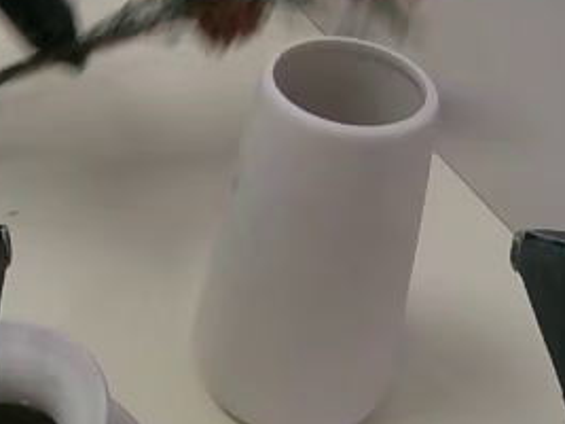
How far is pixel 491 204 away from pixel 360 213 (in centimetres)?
20.5

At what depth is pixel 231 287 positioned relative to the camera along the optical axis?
307 mm

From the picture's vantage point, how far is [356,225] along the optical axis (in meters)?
0.28

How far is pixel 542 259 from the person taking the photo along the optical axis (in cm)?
9.9

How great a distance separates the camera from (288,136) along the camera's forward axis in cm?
26.3

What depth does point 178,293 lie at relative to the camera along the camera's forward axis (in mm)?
374

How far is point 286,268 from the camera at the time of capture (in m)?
0.29

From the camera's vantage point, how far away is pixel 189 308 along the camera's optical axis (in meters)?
0.37

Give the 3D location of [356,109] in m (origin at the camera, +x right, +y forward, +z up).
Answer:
(0.025, 0.292, 0.036)

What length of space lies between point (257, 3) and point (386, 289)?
0.13 m

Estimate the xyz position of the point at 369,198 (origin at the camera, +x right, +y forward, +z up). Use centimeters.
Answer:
(2.7, 27.0, 0.5)

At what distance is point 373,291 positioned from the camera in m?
0.30

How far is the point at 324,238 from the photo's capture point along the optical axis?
0.907ft

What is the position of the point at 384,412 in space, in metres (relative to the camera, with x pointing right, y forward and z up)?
(0.041, 0.350, -0.081)
